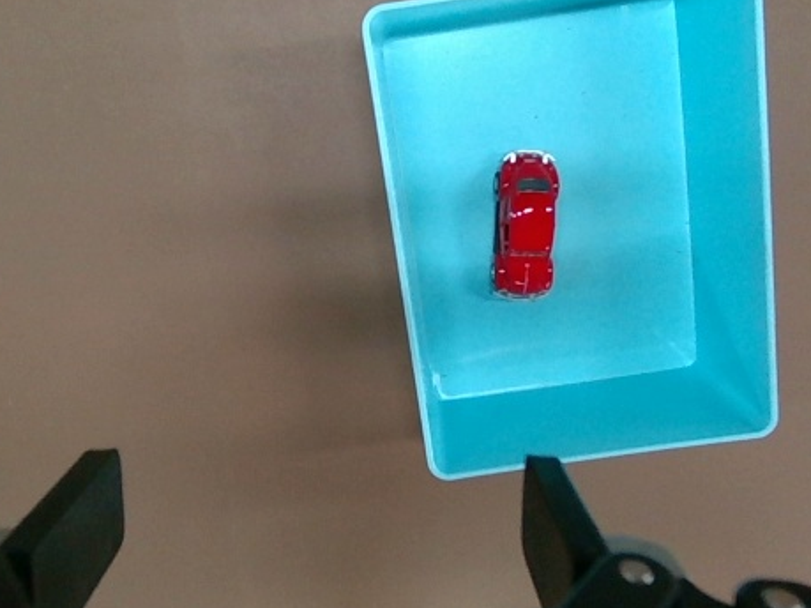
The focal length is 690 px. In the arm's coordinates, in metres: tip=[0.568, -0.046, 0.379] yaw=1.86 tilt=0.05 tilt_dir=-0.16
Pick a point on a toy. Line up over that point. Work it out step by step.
Toy: pixel (525, 227)
Spot straight below the gripper: (366, 220)
Gap right in the picture ≈ 0.117 m
Gap up in the picture ≈ 0.000 m
Picture right, in the arm's axes = (cos(yaw), sin(yaw)) = (cos(1.86), sin(1.86)) = (-0.285, 0.958)
Picture up, in the arm's axes = (-sin(yaw), cos(yaw)) = (-0.958, -0.285)
Move = gap right × picture right + gap up × picture up = 0.117 × (-0.285, 0.958) + 0.000 × (-0.958, -0.285) = (-0.033, 0.112) m
New position = tip + move = (0.568, -0.046) + (-0.033, 0.112) = (0.535, 0.066) m
Distance to move = √((-0.033)² + 0.112²) = 0.117 m
Lined up before moving (within 0.02 m)? 0.117 ≥ 0.02, so no
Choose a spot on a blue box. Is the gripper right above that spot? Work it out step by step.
Blue box: pixel (734, 204)
Spot straight below the gripper: (366, 220)
Gap right in the picture ≈ 0.253 m
Gap up in the picture ≈ 0.021 m
Picture right, in the arm's axes = (cos(yaw), sin(yaw)) = (cos(1.86), sin(1.86)) = (-0.285, 0.958)
Picture up, in the arm's axes = (-sin(yaw), cos(yaw)) = (-0.958, -0.285)
Move = gap right × picture right + gap up × picture up = 0.253 × (-0.285, 0.958) + 0.021 × (-0.958, -0.285) = (-0.092, 0.236) m
New position = tip + move = (0.568, -0.046) + (-0.092, 0.236) = (0.476, 0.190) m
Distance to move = √((-0.092)² + 0.236²) = 0.253 m
Lined up (within 0.02 m)? 0.253 ≥ 0.02, so no
